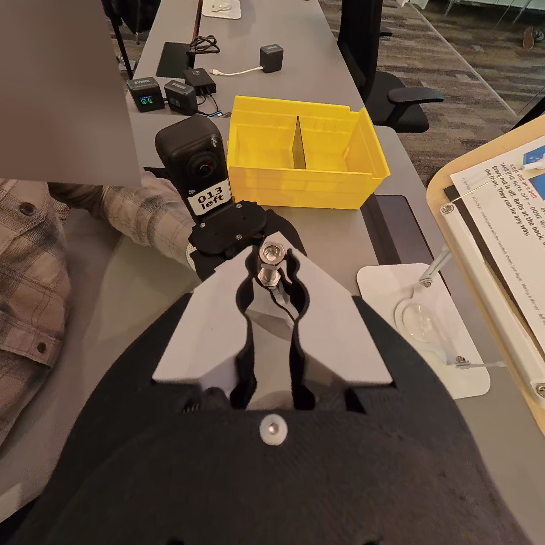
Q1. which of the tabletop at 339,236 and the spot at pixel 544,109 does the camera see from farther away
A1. spot at pixel 544,109

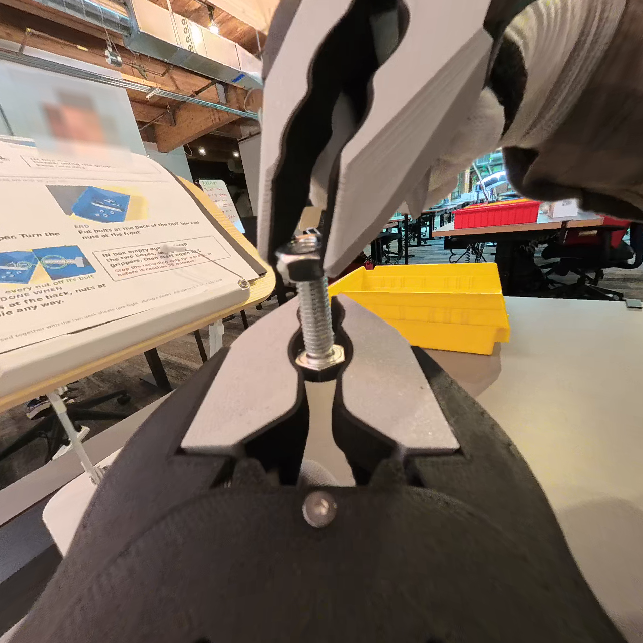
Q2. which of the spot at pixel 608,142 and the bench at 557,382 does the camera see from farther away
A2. bench at 557,382

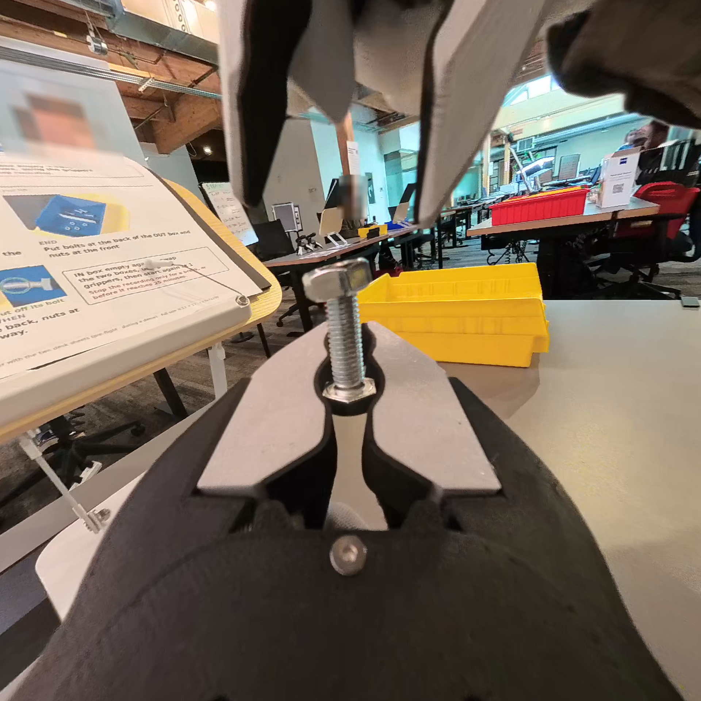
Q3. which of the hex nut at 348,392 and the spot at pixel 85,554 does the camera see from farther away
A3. spot at pixel 85,554

